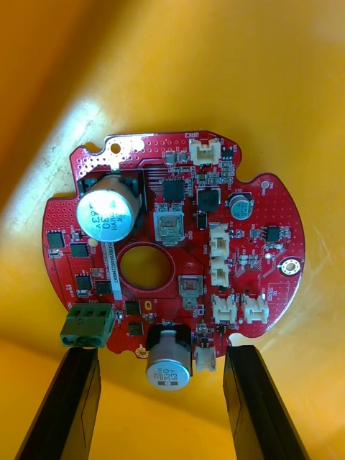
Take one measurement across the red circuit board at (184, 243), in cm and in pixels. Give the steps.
Actual span: about 9.0 cm
Edges: (42, 243), (304, 243)
Span in pixels = 304 - 42 = 262 px
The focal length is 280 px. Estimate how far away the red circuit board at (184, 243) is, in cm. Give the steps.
Depth = focal length * actual span / span in pixels = 280 * 9.0 / 262 = 9.6 cm
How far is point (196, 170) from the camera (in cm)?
8.5
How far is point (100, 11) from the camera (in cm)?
7.7
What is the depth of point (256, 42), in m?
0.08
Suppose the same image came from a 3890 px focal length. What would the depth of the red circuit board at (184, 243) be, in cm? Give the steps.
Depth = focal length * actual span / span in pixels = 3890 * 9.0 / 262 = 133.6 cm
